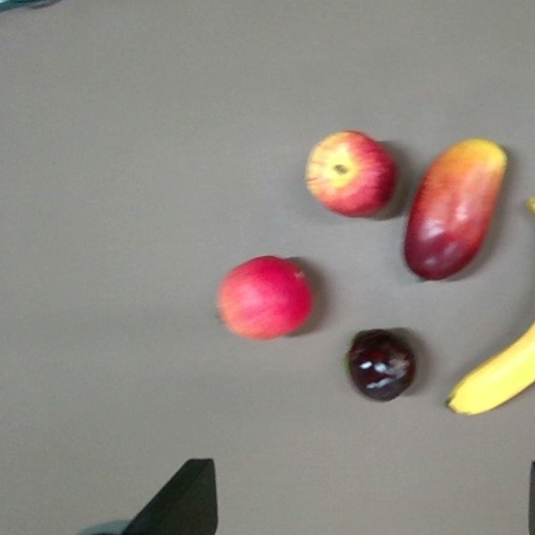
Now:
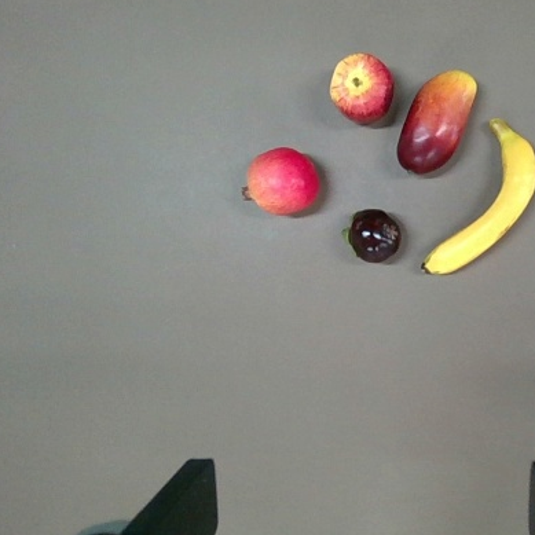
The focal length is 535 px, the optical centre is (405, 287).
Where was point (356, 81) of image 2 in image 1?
[340, 169]
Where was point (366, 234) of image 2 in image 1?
[366, 366]
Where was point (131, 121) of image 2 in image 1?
[110, 230]
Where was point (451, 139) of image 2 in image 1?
[473, 232]
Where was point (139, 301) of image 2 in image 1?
[126, 437]
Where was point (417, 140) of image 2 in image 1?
[426, 238]
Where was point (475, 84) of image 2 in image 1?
[502, 154]
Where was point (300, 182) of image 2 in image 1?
[282, 300]
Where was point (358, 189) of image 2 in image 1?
[363, 298]
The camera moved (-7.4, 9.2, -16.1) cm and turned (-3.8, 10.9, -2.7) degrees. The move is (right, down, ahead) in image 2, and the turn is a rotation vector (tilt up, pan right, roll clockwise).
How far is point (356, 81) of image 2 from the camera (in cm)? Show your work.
Match in image 1: (340, 169)
Lens distortion: small
Without the rotation = (340, 169) rotated by (3.8, -10.9, 2.7) degrees = (238, 120)
Parallax in x = 238 - 356 = -118 px
Pixels from centre = 238 - 405 = -167 px
Depth = (focal length * move right - pixels from centre * move ahead) / parallax = (535 * (-7.4) - (-167) * (-16.1)) / (-118) = (-3959 - 2688.7) / (-118) = -6647.7 / (-118) = 56.3 cm
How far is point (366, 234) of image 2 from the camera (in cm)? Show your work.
Match in image 1: (366, 366)
Lens distortion: small
Without the rotation = (366, 366) rotated by (3.8, -10.9, 2.7) degrees = (259, 328)
Parallax in x = 259 - 366 = -107 px
Pixels from centre = 259 - 405 = -146 px
Depth = (focal length * move right - pixels from centre * move ahead) / parallax = (535 * (-7.4) - (-146) * (-16.1)) / (-107) = (-3959 - 2350.6) / (-107) = -6309.6 / (-107) = 59.0 cm
